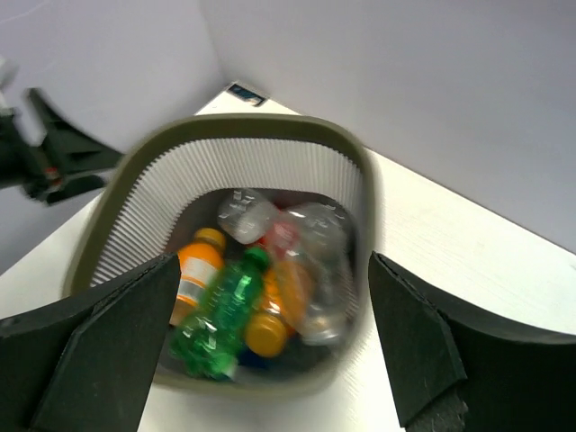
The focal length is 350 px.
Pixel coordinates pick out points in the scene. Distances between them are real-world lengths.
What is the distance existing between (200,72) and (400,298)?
0.832 m

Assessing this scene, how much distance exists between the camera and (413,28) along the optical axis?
0.460 metres

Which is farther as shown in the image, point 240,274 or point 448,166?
point 448,166

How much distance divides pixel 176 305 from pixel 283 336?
0.380ft

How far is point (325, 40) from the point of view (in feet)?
1.895

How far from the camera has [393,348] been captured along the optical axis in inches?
4.53

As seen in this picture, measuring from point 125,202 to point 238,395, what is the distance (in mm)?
217

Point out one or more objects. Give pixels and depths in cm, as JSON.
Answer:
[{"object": "green bottle", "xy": [220, 319], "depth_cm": 34.6}]

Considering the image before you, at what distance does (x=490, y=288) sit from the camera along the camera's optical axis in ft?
1.737

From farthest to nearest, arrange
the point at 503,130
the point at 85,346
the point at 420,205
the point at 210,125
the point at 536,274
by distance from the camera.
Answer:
the point at 420,205, the point at 536,274, the point at 503,130, the point at 210,125, the point at 85,346

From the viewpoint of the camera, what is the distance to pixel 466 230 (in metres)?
0.581

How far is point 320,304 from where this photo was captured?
36.2cm

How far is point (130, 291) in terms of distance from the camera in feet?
0.339

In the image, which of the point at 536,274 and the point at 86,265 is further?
the point at 536,274

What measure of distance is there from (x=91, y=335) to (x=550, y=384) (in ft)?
0.298

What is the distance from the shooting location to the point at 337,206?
39.4cm

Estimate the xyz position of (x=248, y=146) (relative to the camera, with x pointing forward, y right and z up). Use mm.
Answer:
(378, -42, 80)

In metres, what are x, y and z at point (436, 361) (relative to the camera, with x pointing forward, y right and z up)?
(0.082, 0.035, -0.033)
